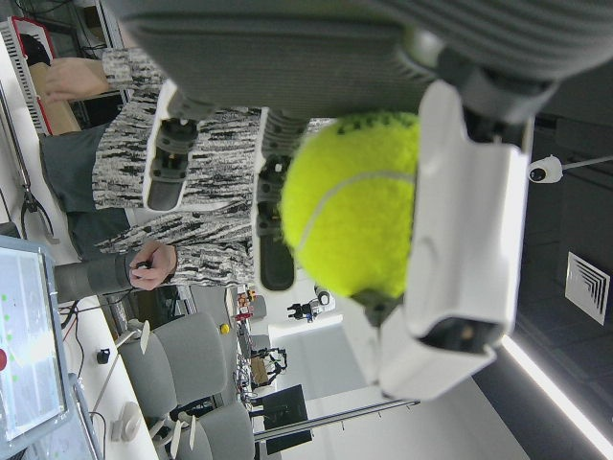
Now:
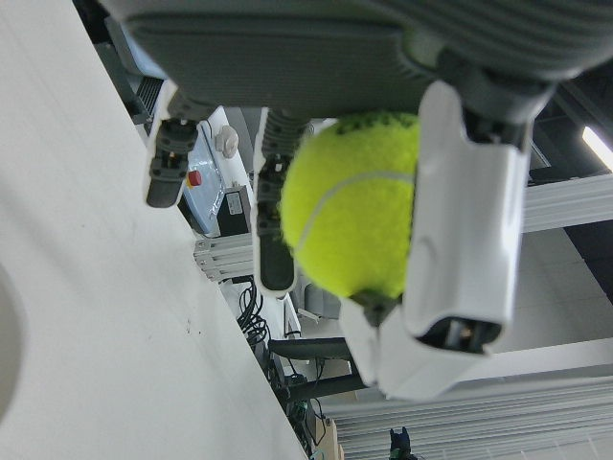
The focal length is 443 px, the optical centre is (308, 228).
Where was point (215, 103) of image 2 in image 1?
on the gripper
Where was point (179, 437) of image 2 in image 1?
out of view
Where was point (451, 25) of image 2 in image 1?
on the gripper
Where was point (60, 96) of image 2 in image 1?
out of view
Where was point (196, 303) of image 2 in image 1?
out of view
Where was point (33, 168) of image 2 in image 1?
out of view
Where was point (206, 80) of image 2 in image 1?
on the gripper
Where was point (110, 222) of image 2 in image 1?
out of view
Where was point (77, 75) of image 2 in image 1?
out of view
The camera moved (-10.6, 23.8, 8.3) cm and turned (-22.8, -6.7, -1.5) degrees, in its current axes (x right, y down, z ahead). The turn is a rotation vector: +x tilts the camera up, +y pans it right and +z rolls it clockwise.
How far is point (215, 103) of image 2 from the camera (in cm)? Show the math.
In image 1: it moves with the camera, so can't triangulate
Depth ≈ 11.0 cm
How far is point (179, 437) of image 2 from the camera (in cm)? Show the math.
In image 1: out of view, so can't triangulate
Depth ≈ 52.7 cm
